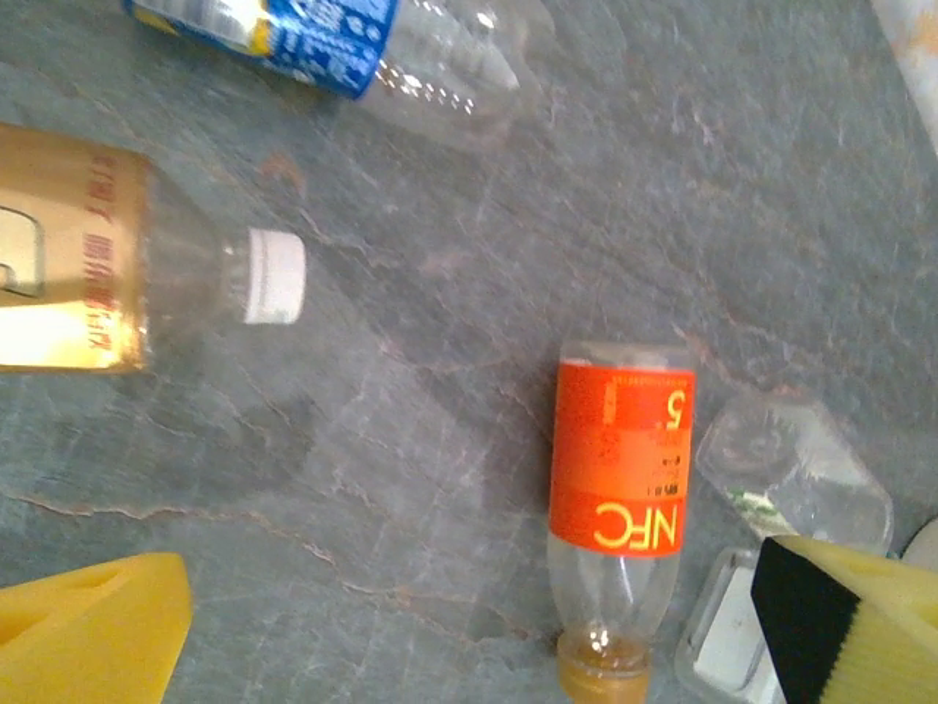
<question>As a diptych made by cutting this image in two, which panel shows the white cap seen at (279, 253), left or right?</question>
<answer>Left</answer>
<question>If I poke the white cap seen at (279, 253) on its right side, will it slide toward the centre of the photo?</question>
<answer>No</answer>
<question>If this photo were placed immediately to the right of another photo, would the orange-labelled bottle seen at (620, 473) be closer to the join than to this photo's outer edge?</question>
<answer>No</answer>
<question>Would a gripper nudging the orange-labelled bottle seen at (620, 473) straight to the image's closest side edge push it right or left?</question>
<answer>Right</answer>
